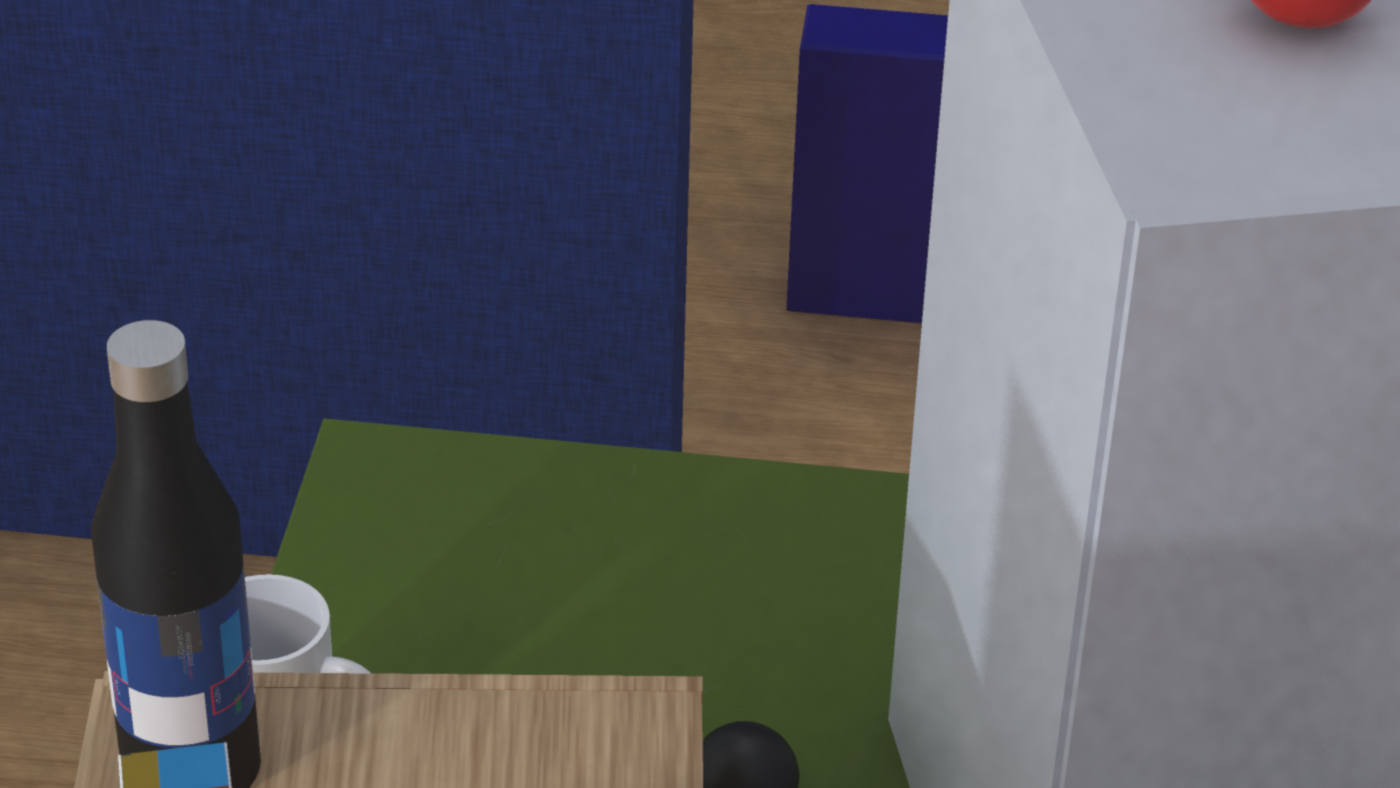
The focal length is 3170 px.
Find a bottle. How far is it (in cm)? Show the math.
Location: (171, 567)
Endpoints: (95, 563), (241, 549)
Apparent size = sqrt((241 - 95)^2 + (563 - 549)^2) = 147 px
True size ≈ 5.8 cm
Depth = focal length * true size / apparent size = 3170 * 5.8 / 147 = 125.1 cm
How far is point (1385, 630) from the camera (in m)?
1.334
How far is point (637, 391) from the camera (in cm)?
298.2
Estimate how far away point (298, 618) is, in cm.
162.1
